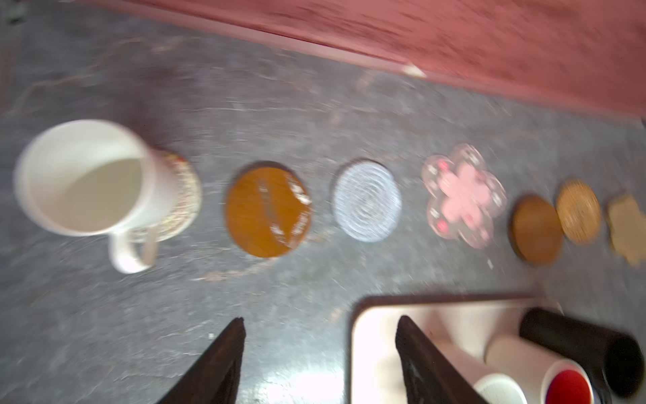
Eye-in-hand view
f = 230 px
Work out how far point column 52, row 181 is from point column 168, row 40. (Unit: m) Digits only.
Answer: 0.218
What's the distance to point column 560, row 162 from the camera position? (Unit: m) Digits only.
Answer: 0.431
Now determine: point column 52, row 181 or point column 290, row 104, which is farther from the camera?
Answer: point column 290, row 104
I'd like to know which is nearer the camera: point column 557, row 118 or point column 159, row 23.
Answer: point column 159, row 23
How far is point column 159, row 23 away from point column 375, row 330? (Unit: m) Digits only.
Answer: 0.481
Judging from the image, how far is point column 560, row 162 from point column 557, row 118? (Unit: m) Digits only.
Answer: 0.082
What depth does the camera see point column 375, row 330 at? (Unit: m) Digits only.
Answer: 0.317
